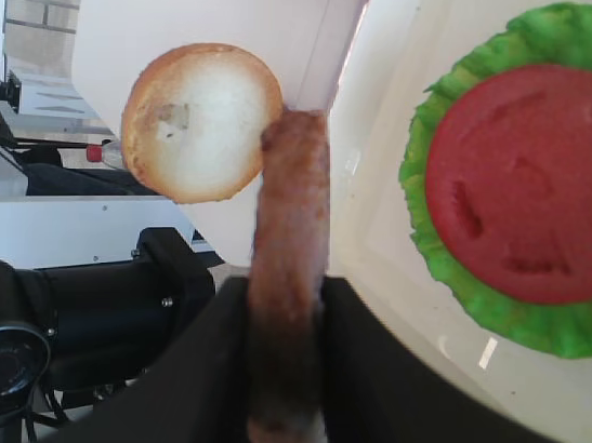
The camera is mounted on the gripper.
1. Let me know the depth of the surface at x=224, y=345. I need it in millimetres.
88mm
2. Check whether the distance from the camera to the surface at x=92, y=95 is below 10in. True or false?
false
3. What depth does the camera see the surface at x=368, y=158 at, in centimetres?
27.8cm
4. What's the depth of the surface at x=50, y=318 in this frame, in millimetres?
382mm
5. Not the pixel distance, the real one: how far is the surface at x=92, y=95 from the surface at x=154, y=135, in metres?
0.364m
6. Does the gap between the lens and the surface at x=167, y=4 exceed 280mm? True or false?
true
